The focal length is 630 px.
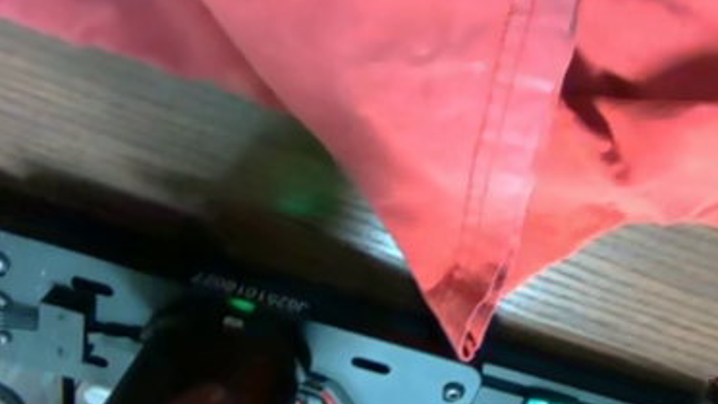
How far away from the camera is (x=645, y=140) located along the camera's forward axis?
19.6 centimetres

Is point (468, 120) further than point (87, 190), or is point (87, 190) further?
point (87, 190)

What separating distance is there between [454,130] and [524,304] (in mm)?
99

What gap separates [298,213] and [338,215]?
0.054 ft

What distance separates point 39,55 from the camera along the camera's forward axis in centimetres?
24.2

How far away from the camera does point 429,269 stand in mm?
226

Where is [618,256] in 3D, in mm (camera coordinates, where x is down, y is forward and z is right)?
(22, 239, 104)

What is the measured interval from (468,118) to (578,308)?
0.111 metres

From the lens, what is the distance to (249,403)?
0.241 metres

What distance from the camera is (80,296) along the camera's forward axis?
25.8 cm

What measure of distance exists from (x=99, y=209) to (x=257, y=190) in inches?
2.65

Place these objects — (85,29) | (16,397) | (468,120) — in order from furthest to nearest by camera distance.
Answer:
1. (16,397)
2. (85,29)
3. (468,120)

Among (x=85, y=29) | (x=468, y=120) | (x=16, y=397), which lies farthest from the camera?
(x=16, y=397)

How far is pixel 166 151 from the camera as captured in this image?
0.831ft

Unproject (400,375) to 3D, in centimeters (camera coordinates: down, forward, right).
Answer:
(6.9, 25.0, 1.7)

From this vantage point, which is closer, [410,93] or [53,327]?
[410,93]

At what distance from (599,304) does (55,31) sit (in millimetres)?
227

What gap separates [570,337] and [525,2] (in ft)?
0.498

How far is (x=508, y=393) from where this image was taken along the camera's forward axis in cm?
26.0

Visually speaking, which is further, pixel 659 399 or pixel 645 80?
pixel 659 399

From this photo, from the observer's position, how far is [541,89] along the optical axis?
7.33 inches

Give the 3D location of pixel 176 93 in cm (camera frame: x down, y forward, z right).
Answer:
(-3.9, 24.0, -6.4)

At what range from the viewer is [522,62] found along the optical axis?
0.606ft
